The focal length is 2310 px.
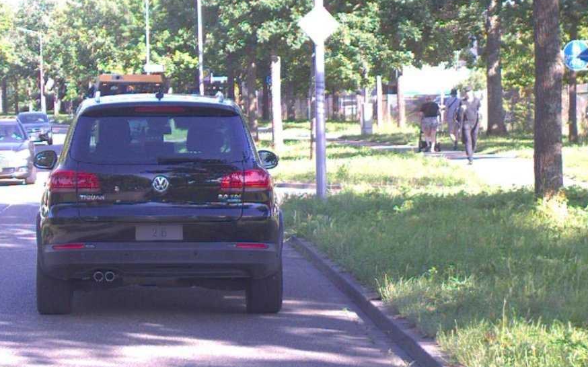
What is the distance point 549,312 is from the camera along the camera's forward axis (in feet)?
48.8

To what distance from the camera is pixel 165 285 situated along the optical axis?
53.9 feet

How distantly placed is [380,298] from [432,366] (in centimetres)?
429

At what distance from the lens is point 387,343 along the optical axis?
50.3 ft

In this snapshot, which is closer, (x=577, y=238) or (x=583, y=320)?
(x=583, y=320)

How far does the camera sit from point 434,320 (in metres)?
15.2

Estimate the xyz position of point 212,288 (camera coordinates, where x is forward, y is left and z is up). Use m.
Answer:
(16.75, 0.59, -0.76)

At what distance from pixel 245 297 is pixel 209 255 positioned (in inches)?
30.8

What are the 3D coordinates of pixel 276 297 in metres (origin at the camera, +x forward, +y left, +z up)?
(16.69, 0.13, -0.82)

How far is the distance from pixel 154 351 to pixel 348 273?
6.78m

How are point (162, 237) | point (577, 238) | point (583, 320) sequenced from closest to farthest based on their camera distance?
point (583, 320)
point (162, 237)
point (577, 238)

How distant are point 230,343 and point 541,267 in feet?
12.5

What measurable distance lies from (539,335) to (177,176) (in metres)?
3.87

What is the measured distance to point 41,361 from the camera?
14.4 metres

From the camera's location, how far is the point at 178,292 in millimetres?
16747

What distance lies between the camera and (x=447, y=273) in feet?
59.2

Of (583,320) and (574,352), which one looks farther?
(583,320)

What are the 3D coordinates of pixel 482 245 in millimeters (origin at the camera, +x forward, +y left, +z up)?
(20772, -1685, -549)

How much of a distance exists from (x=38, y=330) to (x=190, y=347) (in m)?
1.59

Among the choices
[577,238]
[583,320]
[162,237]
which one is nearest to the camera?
[583,320]

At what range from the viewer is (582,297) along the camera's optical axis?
15788 millimetres

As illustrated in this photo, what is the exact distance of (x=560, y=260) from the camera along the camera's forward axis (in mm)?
18955
